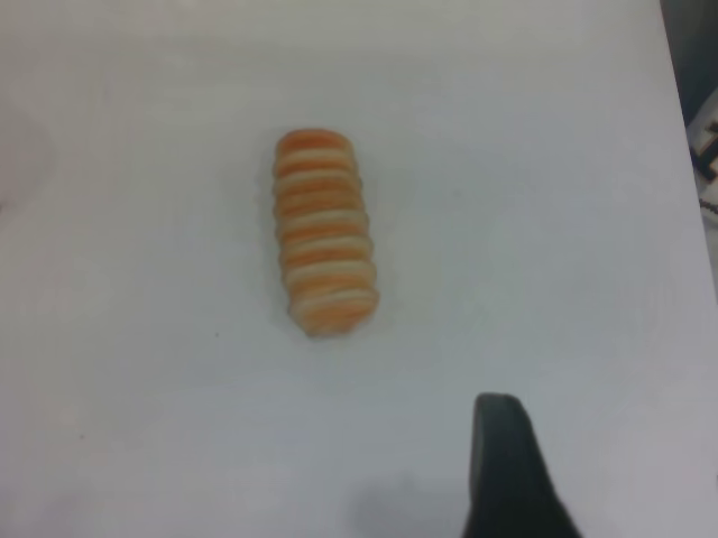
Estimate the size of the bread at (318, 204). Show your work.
Actual span ≈ 14.2 cm
Endpoints: (309, 129), (336, 334)
Span in pixels = √((336 - 309)² + (334 - 129)²) = 207 px
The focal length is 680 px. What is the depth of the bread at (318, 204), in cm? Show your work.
Depth = focal length · actual span / span in pixels = 680 · 14.2 / 207 = 46.6 cm
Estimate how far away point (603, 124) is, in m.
0.534
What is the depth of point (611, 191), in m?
0.517
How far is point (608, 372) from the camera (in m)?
0.472
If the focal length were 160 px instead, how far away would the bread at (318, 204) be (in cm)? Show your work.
Depth = focal length · actual span / span in pixels = 160 · 14.2 / 207 = 11.0 cm
